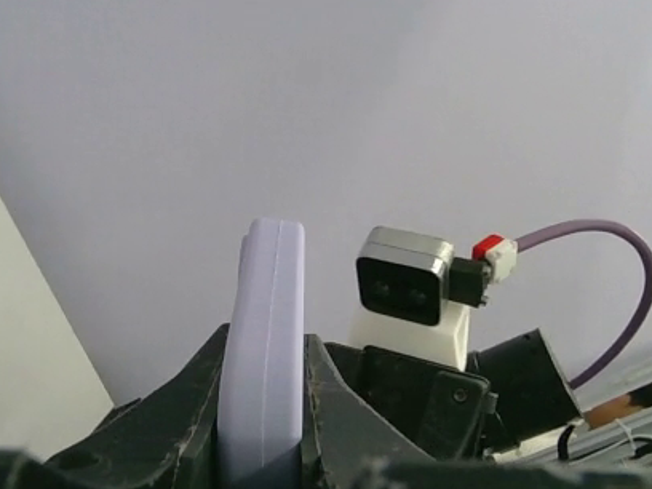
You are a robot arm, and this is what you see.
**How far back from the spot at pixel column 291, row 432 is the spot at pixel column 347, row 190 along the optical axis?**
29.9 inches

**How far away does the spot at pixel column 155, row 16 sit from the point where this was shot?**
31.2 inches

**In terms of distance from the camera, by what margin does the spot at pixel column 432, row 127 exceed the spot at pixel column 360, row 401?**
29.1 inches

**What distance is the spot at pixel column 336, row 301 from the camera at?**
34.4 inches

**Distance of the spot at pixel column 603, row 350 from the lens?**
35.7 inches

**Report the point-to-point distance between the spot at pixel column 336, row 301 and the spot at pixel column 603, row 350.**
15.3 inches

**I'm wondering how far the spot at pixel column 291, row 432 is from the spot at pixel column 432, row 127.**
30.9 inches

